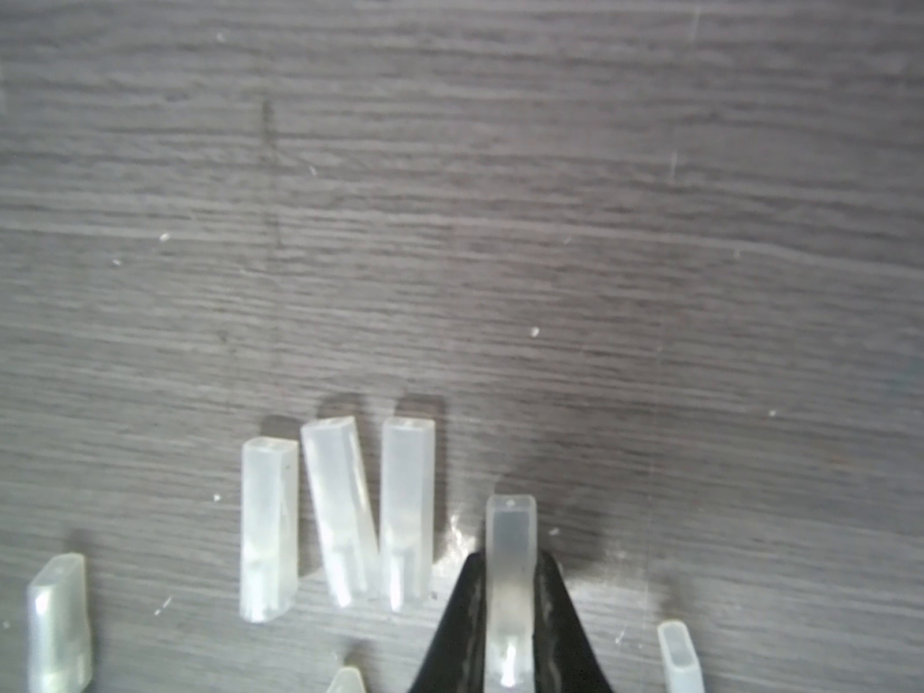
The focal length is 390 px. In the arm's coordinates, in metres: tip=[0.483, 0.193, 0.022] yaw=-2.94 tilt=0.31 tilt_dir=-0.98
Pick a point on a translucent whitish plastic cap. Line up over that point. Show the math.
Translucent whitish plastic cap: pixel (60, 641)
Going straight down, the gripper lands at: (518, 570)
Error right in the picture ≈ -0.134 m
Error up in the picture ≈ -0.032 m
Picture right, in the arm's axes = (cos(yaw), sin(yaw)) = (cos(-2.94), sin(-2.94)) = (-0.980, -0.200)
Picture up, in the arm's axes = (-sin(yaw), cos(yaw)) = (0.200, -0.980)
Move = error right × picture right + error up × picture up = -0.134 × (-0.980, -0.200) + (-0.032) × (0.200, -0.980) = (0.125, 0.058) m
New position = tip + move = (0.483, 0.193) + (0.125, 0.058) = (0.608, 0.251) m
Distance to move = √(0.125² + 0.058²) = 0.138 m
Lined up before moving (within 0.02 m)? 0.138 ≥ 0.02, so no
